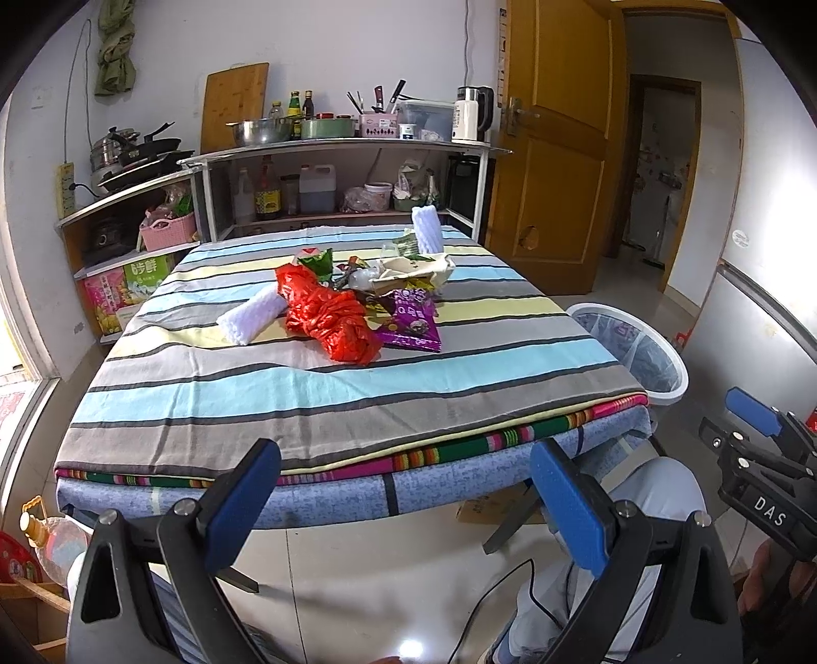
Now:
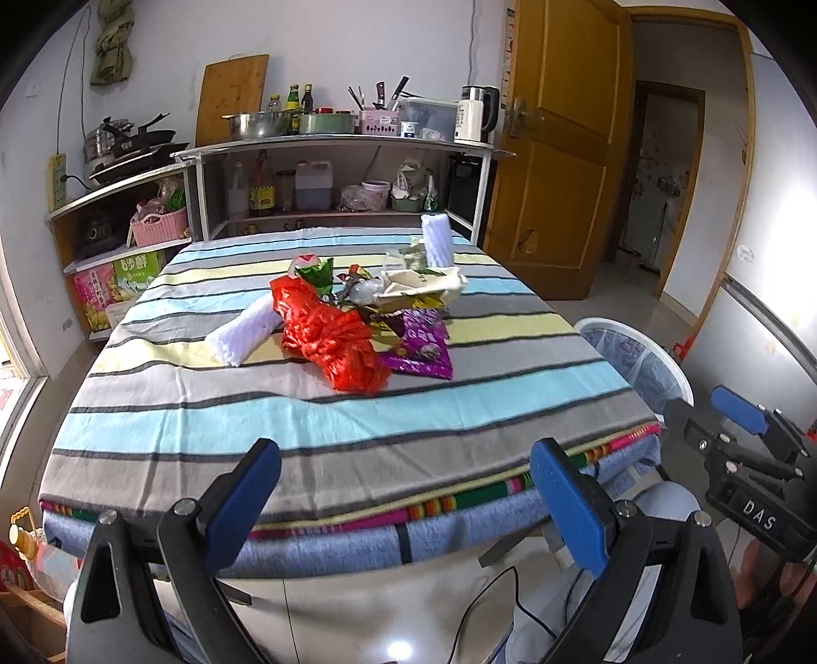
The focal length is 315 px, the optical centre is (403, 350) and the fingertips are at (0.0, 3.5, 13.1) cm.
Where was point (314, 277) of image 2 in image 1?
[315, 266]
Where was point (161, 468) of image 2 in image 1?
[173, 431]
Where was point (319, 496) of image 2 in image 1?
[314, 448]
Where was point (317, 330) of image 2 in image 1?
[316, 307]
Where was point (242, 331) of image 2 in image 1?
[250, 315]
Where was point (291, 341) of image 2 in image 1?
[294, 320]
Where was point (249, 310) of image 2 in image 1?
[256, 297]
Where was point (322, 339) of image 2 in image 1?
[320, 315]
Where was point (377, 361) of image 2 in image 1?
[371, 336]
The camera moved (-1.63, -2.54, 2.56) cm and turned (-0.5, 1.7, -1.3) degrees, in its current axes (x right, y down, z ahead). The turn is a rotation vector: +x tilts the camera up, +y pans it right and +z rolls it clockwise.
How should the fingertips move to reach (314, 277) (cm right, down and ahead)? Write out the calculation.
Same point in image 1: (315, 266)
Lens distortion: too large to triangulate
Depth by eye ≈ 30.3 cm
Right of the camera ≈ -9.0 cm
Down from the camera ≈ -7.4 cm
Offset = (right, down, depth) - fingertips = (-9.0, -7.4, 30.3) - (0.0, 3.5, 13.1) = (-9.0, -10.9, 17.2) cm
Between the fingers? no
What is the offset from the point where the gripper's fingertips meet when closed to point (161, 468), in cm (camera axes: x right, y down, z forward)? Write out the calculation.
Same point in image 1: (173, 431)
Lens distortion: too large to triangulate
Depth by eye ≈ 16.0 cm
Right of the camera ≈ -17.0 cm
Down from the camera ≈ 8.2 cm
Offset = (right, down, depth) - fingertips = (-17.0, 8.2, 16.0) - (0.0, 3.5, 13.1) = (-17.0, 4.7, 2.9) cm
Between the fingers? no
